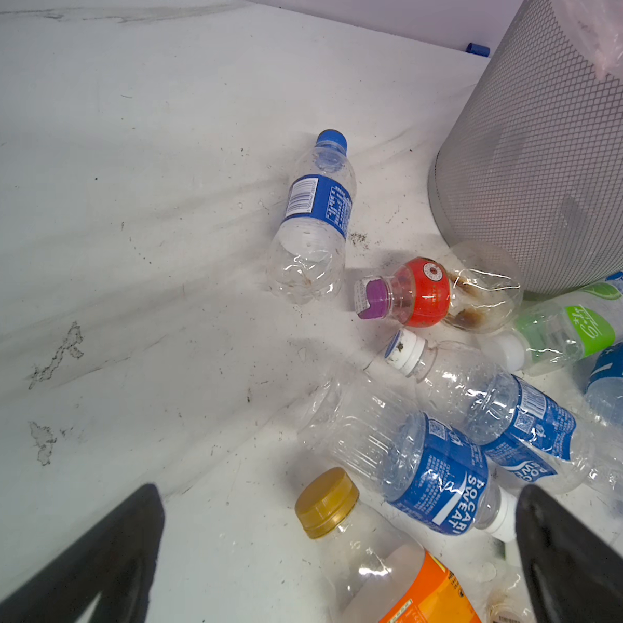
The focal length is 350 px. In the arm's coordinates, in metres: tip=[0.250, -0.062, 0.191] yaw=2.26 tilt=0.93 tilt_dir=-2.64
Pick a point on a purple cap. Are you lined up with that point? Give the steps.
Purple cap: at (370, 288)
Where the gripper would land if it went straight down: (279, 495)
Offset right in the image ≈ 0.059 m
Offset up in the image ≈ 0.138 m
Image right, in the arm's axes = (cos(yaw), sin(yaw)) = (cos(2.26), sin(2.26)) = (-0.636, 0.772)
Image up, in the arm's axes = (-sin(yaw), cos(yaw)) = (-0.772, -0.636)
Move = offset right × image right + offset up × image up = 0.059 × (-0.636, 0.772) + 0.138 × (-0.772, -0.636) = (-0.144, -0.042) m
Target = tip + move = (0.250, -0.062) + (-0.144, -0.042) = (0.106, -0.104) m
Distance to move = √((-0.144)² + (-0.042)²) = 0.150 m
Lined up (within 0.02 m)? 0.150 ≥ 0.02, so no
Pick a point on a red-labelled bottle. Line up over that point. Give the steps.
Red-labelled bottle: at (409, 297)
Where the gripper would land if it went straight down: (279, 495)
Offset right in the image ≈ 0.091 m
Offset up in the image ≈ 0.134 m
Image right, in the arm's axes = (cos(yaw), sin(yaw)) = (cos(2.26), sin(2.26)) = (-0.636, 0.772)
Image up, in the arm's axes = (-sin(yaw), cos(yaw)) = (-0.772, -0.636)
Move = offset right × image right + offset up × image up = 0.091 × (-0.636, 0.772) + 0.134 × (-0.772, -0.636) = (-0.161, -0.015) m
Target = tip + move = (0.250, -0.062) + (-0.161, -0.015) = (0.089, -0.077) m
Distance to move = √((-0.161)² + (-0.015)²) = 0.162 m
Lined up before the move (within 0.02 m)? 0.162 ≥ 0.02, so no
